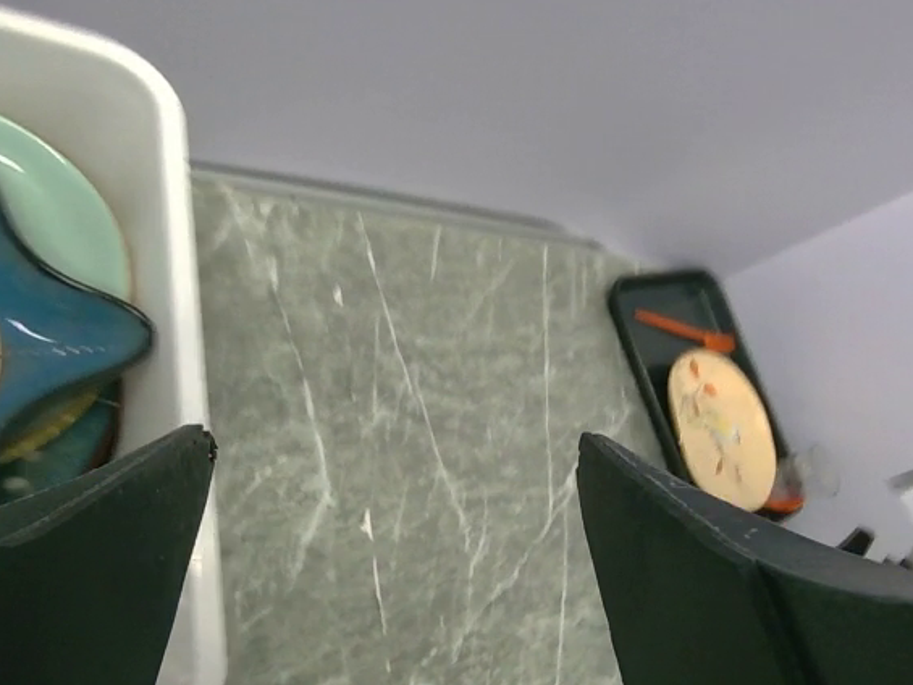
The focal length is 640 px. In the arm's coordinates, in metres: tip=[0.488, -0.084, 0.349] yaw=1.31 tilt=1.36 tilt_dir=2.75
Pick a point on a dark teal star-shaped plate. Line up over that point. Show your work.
Dark teal star-shaped plate: pixel (36, 336)
Where the gripper would land: (140, 582)
Gap right in the picture: about -0.088 m
Gap up in the picture: about 0.088 m
Picture right, in the arm's axes = (cos(yaw), sin(yaw)) = (cos(1.31), sin(1.31)) = (0.258, 0.966)
Picture up, in the arm's axes = (-sin(yaw), cos(yaw)) = (-0.966, 0.258)
Move = gap right * picture right + gap up * picture up = -0.088 * (0.258, 0.966) + 0.088 * (-0.966, 0.258) = (-0.108, -0.062) m
Goal = tip + move = (0.488, -0.084) + (-0.108, -0.062) = (0.380, -0.146) m
Length of the move = sqrt((-0.108)^2 + (-0.062)^2) = 0.125 m
Lined up already (within 0.02 m)? 0.125 >= 0.02, so no
